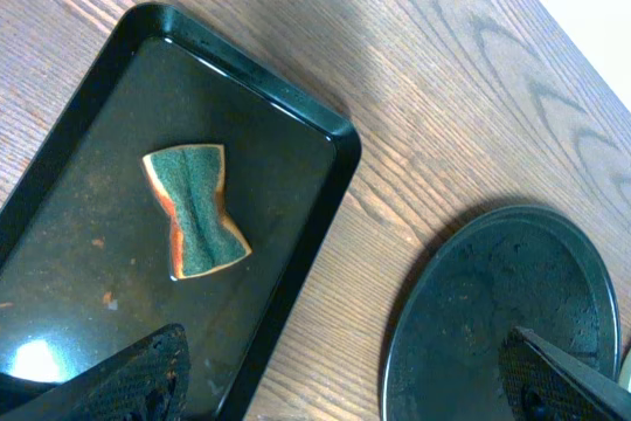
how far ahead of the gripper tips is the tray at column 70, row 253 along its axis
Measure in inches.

5.7 inches

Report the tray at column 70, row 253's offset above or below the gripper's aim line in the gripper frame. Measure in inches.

down by 2.6 inches

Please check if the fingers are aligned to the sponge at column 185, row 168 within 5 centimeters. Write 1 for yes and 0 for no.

0

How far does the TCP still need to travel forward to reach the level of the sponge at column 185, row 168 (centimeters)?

17.5 centimeters

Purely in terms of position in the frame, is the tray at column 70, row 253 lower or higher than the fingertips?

higher

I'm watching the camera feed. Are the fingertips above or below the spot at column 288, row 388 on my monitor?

above

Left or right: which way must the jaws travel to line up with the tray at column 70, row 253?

left

